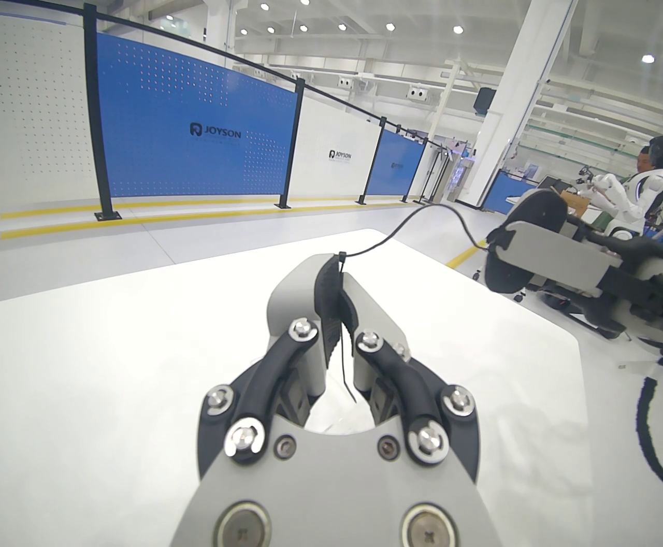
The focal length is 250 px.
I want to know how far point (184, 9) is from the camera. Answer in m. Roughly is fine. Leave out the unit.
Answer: 3.4
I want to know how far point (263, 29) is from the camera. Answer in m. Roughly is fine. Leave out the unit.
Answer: 4.7
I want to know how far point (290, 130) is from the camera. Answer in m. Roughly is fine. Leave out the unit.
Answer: 2.2
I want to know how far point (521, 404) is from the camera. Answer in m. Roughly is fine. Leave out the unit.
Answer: 0.3
